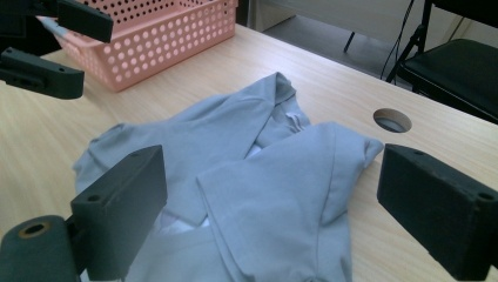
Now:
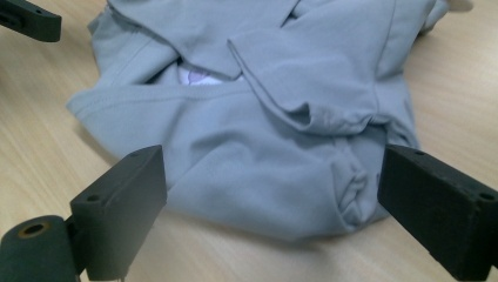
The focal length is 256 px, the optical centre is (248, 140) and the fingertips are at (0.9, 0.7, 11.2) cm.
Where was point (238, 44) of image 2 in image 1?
[205, 184]
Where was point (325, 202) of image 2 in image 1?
out of view
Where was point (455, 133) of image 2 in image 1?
[388, 280]
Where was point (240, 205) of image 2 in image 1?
out of view
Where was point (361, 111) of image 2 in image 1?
[303, 270]
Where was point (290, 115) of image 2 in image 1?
[243, 276]
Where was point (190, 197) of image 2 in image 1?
out of view
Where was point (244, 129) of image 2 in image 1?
out of view
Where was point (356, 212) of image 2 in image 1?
out of view
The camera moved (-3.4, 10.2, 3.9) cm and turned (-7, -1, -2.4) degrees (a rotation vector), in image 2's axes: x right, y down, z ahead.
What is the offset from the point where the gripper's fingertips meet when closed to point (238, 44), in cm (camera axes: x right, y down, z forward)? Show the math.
Match in image 1: (205, 184)
Lens distortion: small
Corrected for the turn = (205, 184) rotated by (7, 1, 2.4) degrees = (209, 151)
Shift in y = 151 - 44 = 107 px
Pixels from centre = 151 - 140 = 11 px
Depth = (focal length * move down - pixels from centre * move ahead) / shift = (256 * 10.2 - 11 * 3.9) / 107 = (2611.2 - 42.9) / 107 = 2568.3 / 107 = 24.0 cm
Right of the camera = (x - centre x) * depth / focal length = (238 - 248) * 24.0 / 256 = -0.9 cm
Down from the camera = (y - centre y) * depth / focal length = (44 - 140) * 24.0 / 256 = -9.0 cm
From the fingertips = (right, down, depth) - fingertips = (-0.9, -9.0, 24.0) - (0.9, 0.7, 11.2) = (-1.8, -9.7, 12.8) cm
Would the fingertips close on that exact spot? no
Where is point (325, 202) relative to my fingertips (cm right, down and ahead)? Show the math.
Match in image 1: out of view, so can't triangulate
Estimated depth ≈ 12.3 cm
Right of the camera = (x - centre x) * depth / focal length = (325 - 248) * 12.3 / 256 = 3.7 cm
Down from the camera = (y - centre y) * depth / focal length = (202 - 140) * 12.3 / 256 = 3.0 cm
From the fingertips = (right, down, depth) - fingertips = (3.7, 3.0, 12.3) - (0.9, 0.7, 11.2) = (2.8, 2.3, 1.1) cm
Would the fingertips close on that exact spot? no
